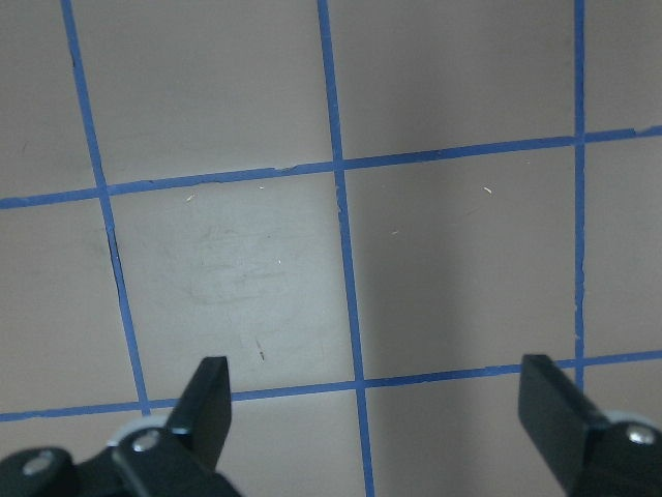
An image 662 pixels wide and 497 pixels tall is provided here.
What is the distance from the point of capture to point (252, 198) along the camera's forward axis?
487 millimetres

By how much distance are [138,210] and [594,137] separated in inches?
18.14

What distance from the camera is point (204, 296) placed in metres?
0.508

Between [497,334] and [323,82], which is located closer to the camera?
[323,82]

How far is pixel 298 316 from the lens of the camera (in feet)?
1.685

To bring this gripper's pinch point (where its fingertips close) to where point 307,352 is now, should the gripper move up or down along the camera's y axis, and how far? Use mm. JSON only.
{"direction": "down", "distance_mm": 75}

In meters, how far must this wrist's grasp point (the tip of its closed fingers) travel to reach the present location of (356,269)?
0.344

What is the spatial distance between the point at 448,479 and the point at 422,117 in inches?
15.95

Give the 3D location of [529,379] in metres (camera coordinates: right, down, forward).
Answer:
(0.054, 0.037, 0.137)

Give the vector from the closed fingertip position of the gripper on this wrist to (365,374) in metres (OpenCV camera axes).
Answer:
(0.017, 0.100, 0.368)

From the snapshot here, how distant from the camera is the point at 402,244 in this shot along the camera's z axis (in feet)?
1.633

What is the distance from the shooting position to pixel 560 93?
467 mm

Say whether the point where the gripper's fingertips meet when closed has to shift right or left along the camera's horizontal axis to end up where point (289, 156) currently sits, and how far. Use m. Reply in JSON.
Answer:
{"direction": "left", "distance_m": 0.061}

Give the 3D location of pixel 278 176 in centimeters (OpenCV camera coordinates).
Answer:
(-6.1, -7.0, 48.3)

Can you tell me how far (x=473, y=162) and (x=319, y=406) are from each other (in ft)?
1.012

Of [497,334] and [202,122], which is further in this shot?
[497,334]

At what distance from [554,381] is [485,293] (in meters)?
0.398

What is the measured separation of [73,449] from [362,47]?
535 millimetres

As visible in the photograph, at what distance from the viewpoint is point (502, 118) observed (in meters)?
0.472

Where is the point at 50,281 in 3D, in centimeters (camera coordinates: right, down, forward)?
(-30.2, 3.6, 50.4)

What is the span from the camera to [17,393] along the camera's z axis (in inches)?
20.87

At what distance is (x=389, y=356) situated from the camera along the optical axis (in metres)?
0.524

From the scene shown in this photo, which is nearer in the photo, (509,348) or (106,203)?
(106,203)

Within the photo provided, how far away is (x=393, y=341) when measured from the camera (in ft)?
1.705

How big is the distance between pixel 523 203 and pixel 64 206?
0.464m
